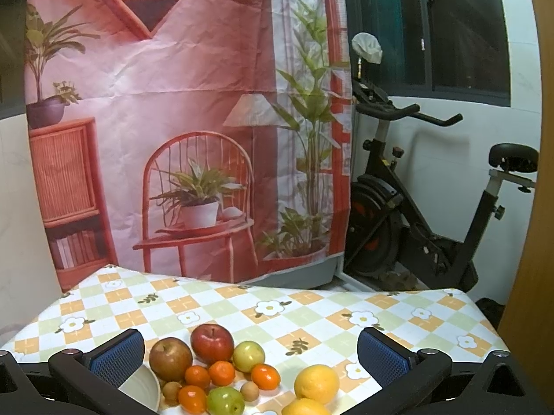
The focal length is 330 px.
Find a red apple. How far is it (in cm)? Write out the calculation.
Position in the image: (213, 344)
Edge pixels: (192, 347), (232, 338)
Apparent size = sqrt((232 - 192)**2 + (347 - 338)**2) = 41 px
True size ~ 6.3 cm
Depth = focal length * true size / apparent size = 330 * 6.3 / 41 = 50.7 cm
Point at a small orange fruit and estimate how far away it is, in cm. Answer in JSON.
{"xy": [222, 373], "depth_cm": 45.7}
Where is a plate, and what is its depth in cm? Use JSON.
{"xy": [142, 385], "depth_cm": 45.1}
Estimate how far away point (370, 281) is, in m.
1.68
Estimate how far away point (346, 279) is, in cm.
167.7
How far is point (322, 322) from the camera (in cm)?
61.2
